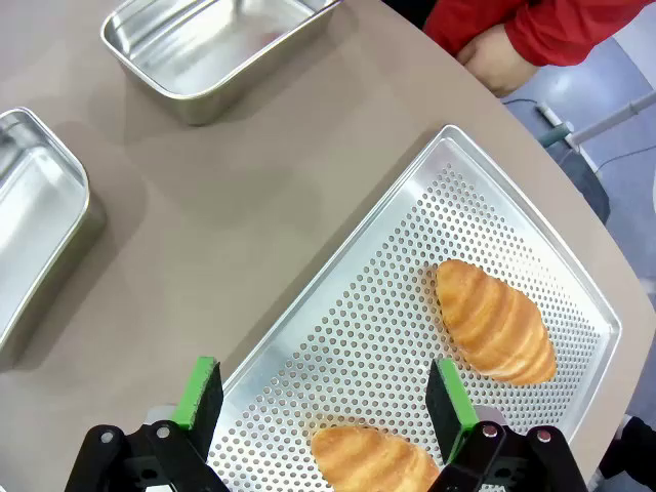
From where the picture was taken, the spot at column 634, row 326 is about 342 millimetres away.
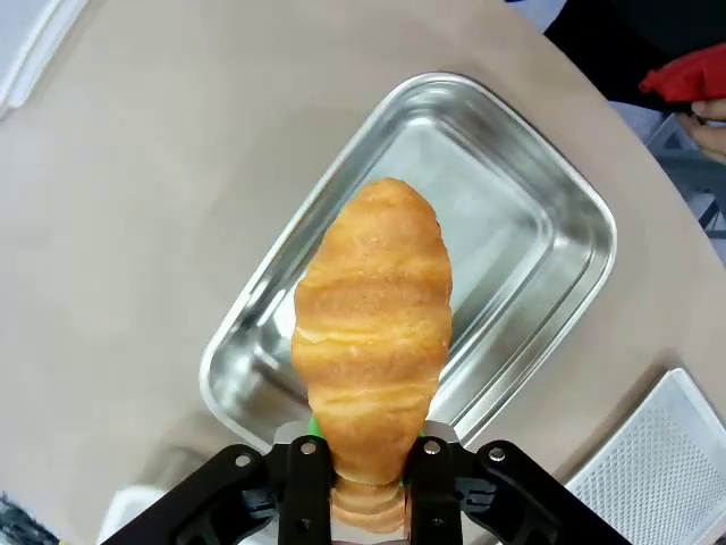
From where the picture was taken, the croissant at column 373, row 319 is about 103 millimetres away.
